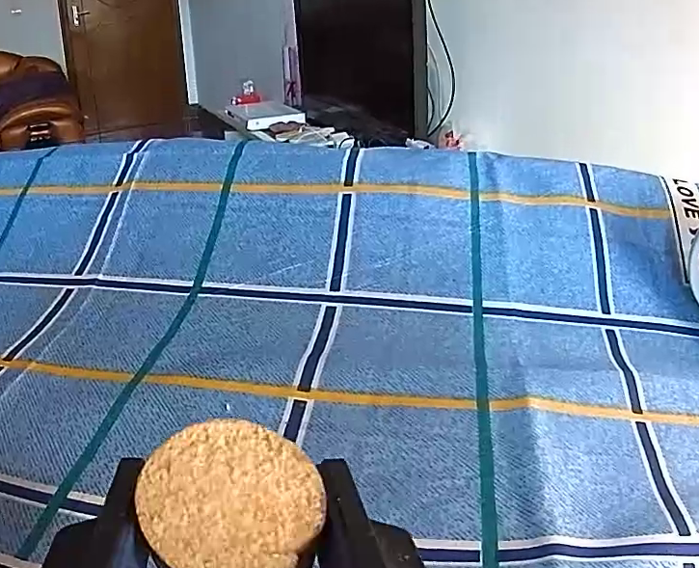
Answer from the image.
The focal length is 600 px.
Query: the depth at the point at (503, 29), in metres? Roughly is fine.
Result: 1.38 metres
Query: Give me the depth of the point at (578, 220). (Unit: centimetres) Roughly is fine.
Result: 34 centimetres
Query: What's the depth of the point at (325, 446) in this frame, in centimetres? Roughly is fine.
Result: 22 centimetres
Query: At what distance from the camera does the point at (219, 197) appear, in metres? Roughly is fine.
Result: 0.36 metres
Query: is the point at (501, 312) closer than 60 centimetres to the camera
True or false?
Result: true
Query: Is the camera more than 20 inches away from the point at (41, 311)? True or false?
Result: false
